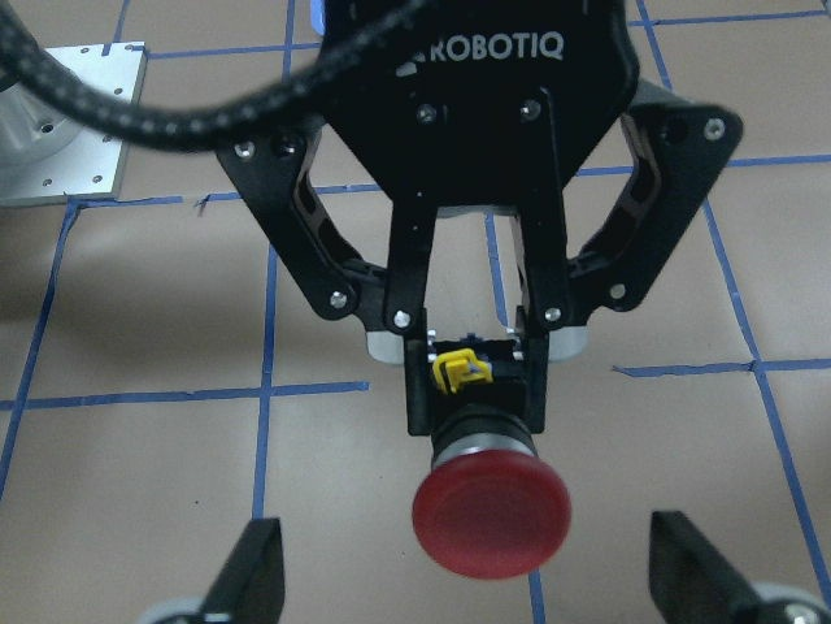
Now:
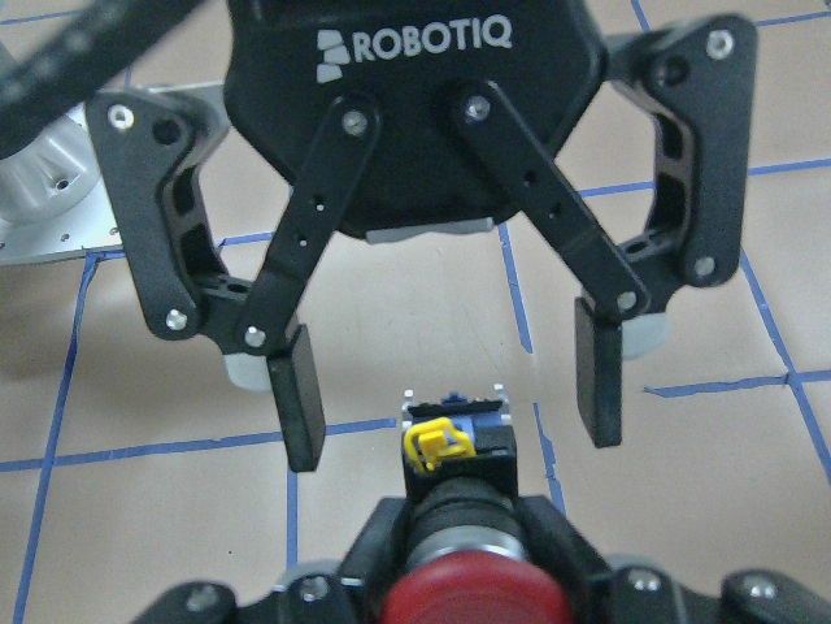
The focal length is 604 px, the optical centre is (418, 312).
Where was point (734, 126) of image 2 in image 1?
moved
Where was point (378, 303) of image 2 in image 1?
hidden
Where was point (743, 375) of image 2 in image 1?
[709, 359]
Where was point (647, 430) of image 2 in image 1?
[612, 407]
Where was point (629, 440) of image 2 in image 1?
[594, 415]
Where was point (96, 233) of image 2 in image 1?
[79, 180]
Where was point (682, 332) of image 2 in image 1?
[654, 314]
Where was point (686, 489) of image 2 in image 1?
[645, 465]
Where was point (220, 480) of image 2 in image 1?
[191, 431]
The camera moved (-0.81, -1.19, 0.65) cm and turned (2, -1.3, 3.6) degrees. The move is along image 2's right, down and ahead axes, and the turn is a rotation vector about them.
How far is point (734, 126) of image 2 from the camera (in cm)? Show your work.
Match in image 1: it moved, so can't triangulate
Depth by eye ≈ 13.2 cm
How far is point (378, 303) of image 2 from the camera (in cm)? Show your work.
Match in image 1: hidden, so can't triangulate
Depth by eye ≈ 64.6 cm
